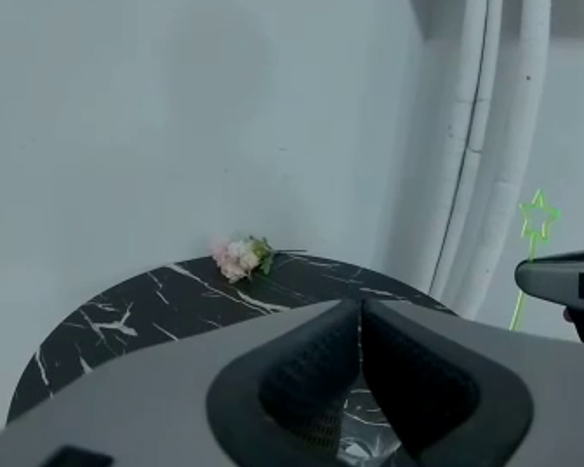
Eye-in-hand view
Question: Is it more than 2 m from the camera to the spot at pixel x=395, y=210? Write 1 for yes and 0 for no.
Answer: 0

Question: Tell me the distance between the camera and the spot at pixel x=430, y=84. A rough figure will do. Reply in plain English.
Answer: Maybe 0.92 m.

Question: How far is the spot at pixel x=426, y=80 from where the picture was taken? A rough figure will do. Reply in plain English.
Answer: Roughly 0.93 m from the viewpoint.

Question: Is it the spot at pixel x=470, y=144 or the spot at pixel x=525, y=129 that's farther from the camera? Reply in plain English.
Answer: The spot at pixel x=470, y=144 is the farther one.

